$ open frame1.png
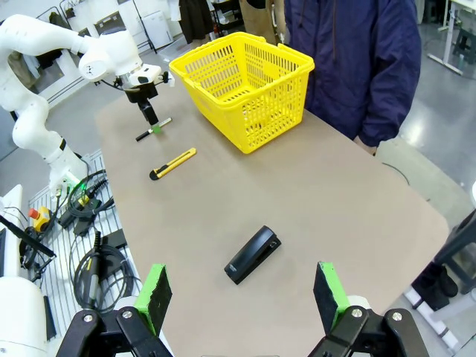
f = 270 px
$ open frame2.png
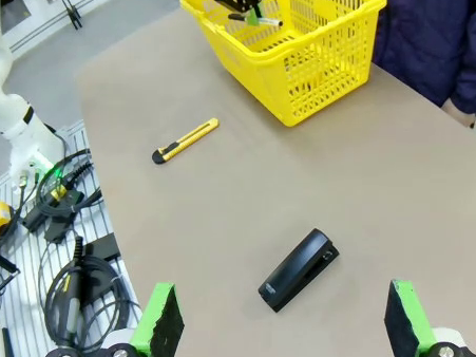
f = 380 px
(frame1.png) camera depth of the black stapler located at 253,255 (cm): 46.9
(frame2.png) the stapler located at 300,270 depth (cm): 46.9
